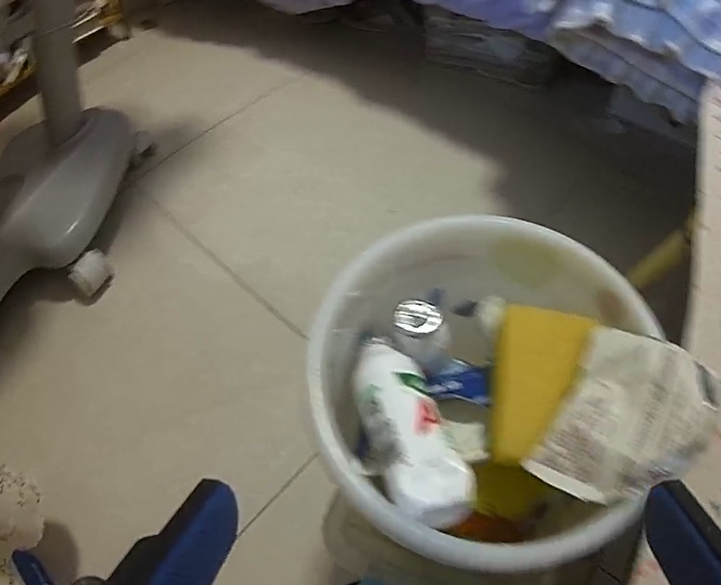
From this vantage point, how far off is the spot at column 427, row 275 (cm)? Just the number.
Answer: 29.3
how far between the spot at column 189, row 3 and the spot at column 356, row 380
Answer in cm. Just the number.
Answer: 158.2
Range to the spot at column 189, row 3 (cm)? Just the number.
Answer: 133.9
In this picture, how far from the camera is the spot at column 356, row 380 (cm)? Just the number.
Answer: 26.7
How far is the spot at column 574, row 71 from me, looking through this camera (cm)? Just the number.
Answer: 94.1
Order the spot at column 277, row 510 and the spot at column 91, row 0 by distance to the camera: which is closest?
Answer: spot at column 277, row 510
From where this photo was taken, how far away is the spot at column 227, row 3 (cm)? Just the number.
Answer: 128.3
